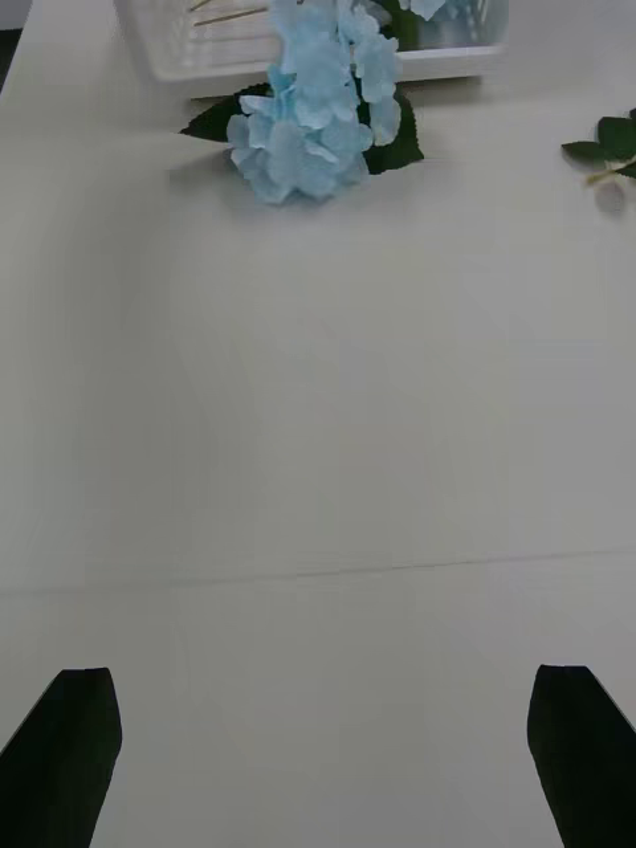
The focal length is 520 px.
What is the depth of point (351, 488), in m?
0.337
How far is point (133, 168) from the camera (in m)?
0.500
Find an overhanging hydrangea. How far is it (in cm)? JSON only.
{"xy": [312, 113], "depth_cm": 40.1}
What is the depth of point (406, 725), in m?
0.275
